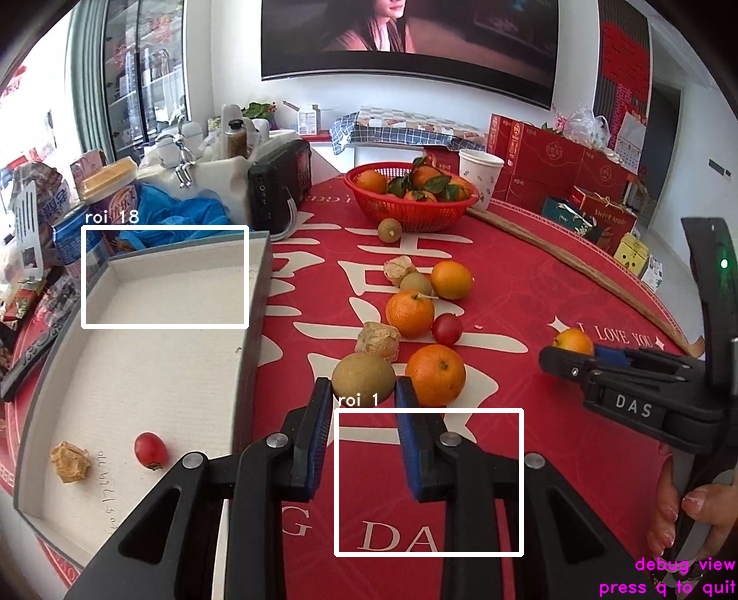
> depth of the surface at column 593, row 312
9.3 inches.
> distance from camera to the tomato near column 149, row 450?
4.5 inches.
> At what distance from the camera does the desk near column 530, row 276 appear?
10.8 inches.
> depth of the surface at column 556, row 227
15.1 inches.
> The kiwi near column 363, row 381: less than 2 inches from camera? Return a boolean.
False
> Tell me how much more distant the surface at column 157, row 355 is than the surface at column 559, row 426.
1.1 inches.
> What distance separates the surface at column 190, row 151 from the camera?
9.1 inches.
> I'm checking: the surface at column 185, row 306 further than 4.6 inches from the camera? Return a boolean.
True
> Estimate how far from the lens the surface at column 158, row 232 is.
9.8 inches.
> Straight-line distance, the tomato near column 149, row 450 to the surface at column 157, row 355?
3.5 inches.
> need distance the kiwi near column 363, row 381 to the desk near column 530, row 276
10.1 inches.
